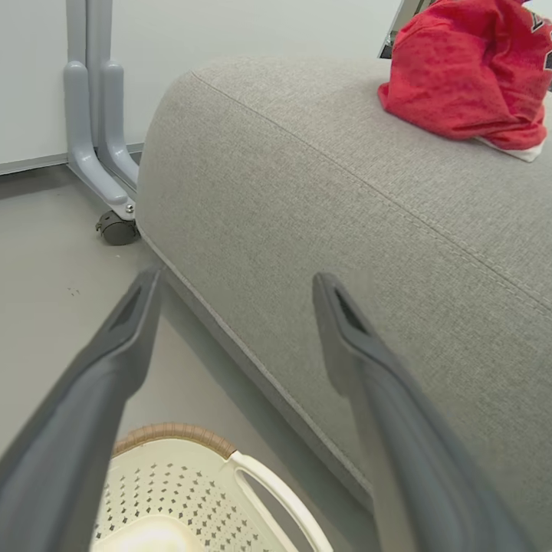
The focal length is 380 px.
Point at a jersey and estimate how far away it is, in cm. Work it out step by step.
Pixel: (464, 77)
Endpoints: (393, 41), (549, 87)
Size in the image = sqrt((549 - 393)**2 + (87 - 41)**2) = 163 px
Real size ~ 12.8 cm
Depth = focal length * real size / size in the image = 380 * 12.8 / 163 = 29.8 cm
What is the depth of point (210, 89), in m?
0.376
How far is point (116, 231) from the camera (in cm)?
62.3
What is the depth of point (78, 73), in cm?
58.7
